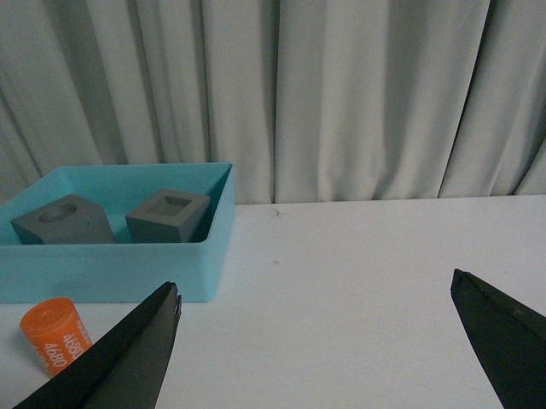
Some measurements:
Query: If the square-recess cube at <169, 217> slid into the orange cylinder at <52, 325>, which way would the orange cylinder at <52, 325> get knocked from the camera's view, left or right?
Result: left
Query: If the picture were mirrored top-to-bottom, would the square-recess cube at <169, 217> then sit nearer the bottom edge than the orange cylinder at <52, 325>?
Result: yes
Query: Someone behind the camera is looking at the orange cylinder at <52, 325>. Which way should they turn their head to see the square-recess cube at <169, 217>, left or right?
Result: right
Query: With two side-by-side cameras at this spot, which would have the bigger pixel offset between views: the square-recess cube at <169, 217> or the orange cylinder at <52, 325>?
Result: the orange cylinder
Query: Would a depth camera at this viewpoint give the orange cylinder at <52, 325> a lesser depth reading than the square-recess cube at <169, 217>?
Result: yes
